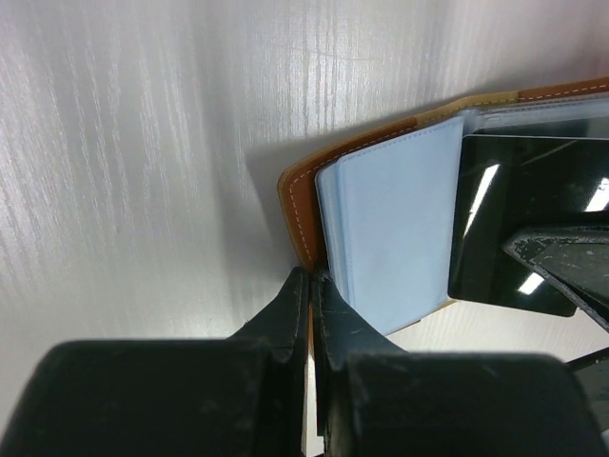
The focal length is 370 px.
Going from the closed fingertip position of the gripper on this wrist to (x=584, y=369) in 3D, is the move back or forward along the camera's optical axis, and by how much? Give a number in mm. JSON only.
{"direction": "forward", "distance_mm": 143}

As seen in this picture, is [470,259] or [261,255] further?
[470,259]

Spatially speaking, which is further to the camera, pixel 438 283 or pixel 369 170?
pixel 438 283

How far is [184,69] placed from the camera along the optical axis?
10.4 centimetres

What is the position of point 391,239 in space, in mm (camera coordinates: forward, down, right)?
(147, 4, 32)

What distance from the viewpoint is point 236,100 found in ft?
0.37

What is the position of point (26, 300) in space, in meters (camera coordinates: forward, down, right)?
(0.116, 0.022, -0.089)

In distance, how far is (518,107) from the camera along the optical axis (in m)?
0.14

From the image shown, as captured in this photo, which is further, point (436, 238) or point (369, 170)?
point (436, 238)

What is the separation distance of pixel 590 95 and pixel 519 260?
0.221 feet

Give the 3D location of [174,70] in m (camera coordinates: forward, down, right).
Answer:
(0.104, -0.044, -0.038)

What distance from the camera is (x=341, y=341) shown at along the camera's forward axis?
0.08 metres

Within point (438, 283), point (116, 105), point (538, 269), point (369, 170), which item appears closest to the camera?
point (116, 105)

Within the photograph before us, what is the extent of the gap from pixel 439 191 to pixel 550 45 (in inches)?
2.89

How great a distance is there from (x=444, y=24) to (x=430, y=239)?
0.264ft

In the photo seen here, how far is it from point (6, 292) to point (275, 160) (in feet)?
0.31

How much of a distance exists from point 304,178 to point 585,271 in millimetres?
113

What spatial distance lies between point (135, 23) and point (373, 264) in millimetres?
111

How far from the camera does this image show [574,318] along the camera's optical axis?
0.25m

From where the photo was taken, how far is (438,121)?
13.7cm

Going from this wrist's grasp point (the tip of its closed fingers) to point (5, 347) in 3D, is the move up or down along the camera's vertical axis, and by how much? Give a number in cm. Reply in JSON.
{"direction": "down", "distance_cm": 2.0}

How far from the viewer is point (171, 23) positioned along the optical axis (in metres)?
0.10

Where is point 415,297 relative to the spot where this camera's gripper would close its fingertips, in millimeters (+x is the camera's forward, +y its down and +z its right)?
(20, 12, 47)

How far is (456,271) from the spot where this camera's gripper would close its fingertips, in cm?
6.9

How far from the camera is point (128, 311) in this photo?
131 millimetres

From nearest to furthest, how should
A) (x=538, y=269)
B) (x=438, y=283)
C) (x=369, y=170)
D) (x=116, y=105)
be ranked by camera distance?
1. (x=116, y=105)
2. (x=369, y=170)
3. (x=538, y=269)
4. (x=438, y=283)

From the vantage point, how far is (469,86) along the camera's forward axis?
141 mm
